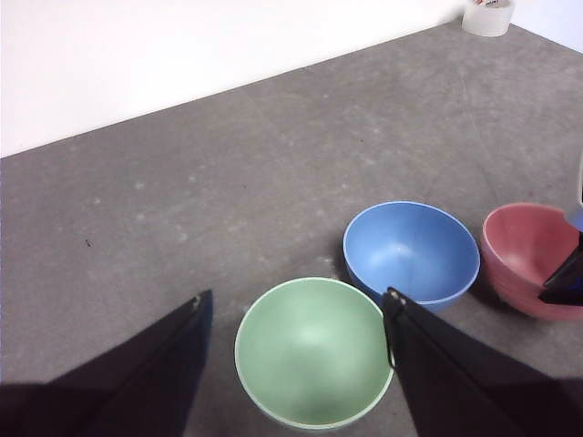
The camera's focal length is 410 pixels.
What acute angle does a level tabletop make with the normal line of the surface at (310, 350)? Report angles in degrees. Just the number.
78
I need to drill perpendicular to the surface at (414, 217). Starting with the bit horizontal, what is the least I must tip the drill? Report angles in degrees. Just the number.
24
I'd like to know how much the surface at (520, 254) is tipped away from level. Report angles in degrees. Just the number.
47
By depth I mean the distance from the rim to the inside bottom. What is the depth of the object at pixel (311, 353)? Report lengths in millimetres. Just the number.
66
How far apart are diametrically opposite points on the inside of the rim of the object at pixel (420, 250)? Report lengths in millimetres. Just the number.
137
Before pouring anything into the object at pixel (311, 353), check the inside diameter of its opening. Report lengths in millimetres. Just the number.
140
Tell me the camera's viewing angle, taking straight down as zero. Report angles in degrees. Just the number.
43
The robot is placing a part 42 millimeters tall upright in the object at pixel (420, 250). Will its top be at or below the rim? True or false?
true
